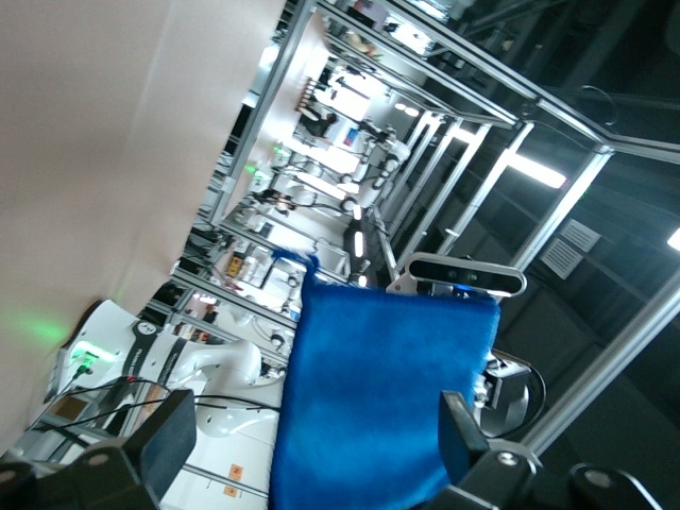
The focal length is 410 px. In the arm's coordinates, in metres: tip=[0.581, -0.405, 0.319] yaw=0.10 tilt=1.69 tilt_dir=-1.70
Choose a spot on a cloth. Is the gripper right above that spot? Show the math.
Cloth: pixel (376, 355)
Going straight down, the gripper lands: left of the image
Offset right in the image ≈ 0.002 m
Offset up in the image ≈ -0.060 m
Image right, in the arm's axes = (cos(yaw), sin(yaw)) = (cos(0.10), sin(0.10)) = (0.995, 0.100)
Image up, in the arm's axes = (-sin(yaw), cos(yaw)) = (-0.100, 0.995)
Move = offset right × image right + offset up × image up = 0.002 × (0.995, 0.100) + (-0.060) × (-0.100, 0.995) = (0.008, -0.059) m
New position = tip + move = (0.581, -0.405) + (0.008, -0.059) = (0.589, -0.464) m
Length of the move = √(0.008² + (-0.059)²) = 0.060 m
Lined up (within 0.02 m)? 0.060 ≥ 0.02, so no
